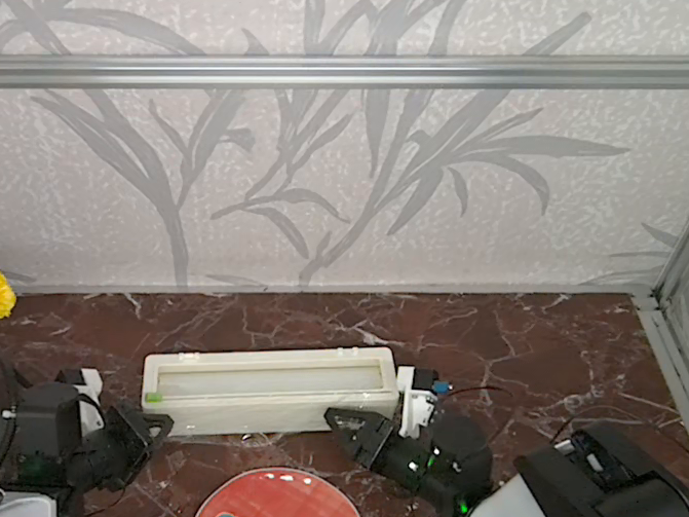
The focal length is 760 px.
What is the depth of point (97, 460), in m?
0.818
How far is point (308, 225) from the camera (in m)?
1.179
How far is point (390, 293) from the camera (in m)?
1.241
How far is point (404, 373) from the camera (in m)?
0.953
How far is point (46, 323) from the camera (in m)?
1.199
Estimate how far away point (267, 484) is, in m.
0.983
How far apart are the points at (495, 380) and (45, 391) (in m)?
0.659
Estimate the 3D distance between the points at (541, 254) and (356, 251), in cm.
30.1
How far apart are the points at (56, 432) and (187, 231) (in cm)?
52.6
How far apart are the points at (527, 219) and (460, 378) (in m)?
0.278
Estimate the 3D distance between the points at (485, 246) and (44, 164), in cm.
69.0
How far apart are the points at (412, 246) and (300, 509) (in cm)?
48.5
